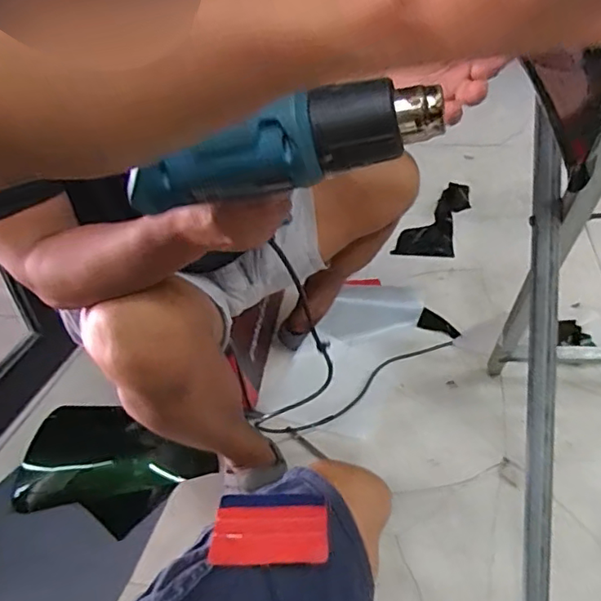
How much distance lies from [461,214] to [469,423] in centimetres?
86.0

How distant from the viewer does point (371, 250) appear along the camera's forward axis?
107.0 centimetres

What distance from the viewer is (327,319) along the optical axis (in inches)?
47.93

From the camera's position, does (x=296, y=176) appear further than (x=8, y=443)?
No

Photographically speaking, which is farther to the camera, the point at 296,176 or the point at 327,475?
the point at 327,475

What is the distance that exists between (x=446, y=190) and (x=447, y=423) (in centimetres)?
97.6

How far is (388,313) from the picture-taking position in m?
1.259

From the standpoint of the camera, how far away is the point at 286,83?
22.2 centimetres

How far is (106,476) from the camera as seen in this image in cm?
107.0

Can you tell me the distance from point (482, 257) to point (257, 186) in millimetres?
1167

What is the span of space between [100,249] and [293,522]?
325 mm

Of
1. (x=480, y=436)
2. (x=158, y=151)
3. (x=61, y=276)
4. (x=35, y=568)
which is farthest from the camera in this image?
(x=480, y=436)

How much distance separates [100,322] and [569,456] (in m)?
0.807

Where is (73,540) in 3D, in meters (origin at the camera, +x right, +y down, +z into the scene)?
(-0.353, 0.381, 0.926)

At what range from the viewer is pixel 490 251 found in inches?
58.15

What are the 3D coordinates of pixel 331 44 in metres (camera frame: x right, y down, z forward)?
(0.012, -0.089, 0.197)

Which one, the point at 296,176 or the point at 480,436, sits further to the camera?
the point at 480,436

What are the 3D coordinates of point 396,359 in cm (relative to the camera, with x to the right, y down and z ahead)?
(21.1, 12.8, 118.3)

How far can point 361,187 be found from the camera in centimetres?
98.7

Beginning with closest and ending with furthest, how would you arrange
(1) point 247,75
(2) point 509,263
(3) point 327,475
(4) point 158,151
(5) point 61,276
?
(1) point 247,75
(4) point 158,151
(3) point 327,475
(5) point 61,276
(2) point 509,263

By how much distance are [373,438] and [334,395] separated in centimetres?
12.7

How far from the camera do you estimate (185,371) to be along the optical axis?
1.990 ft

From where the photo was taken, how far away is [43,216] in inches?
25.21
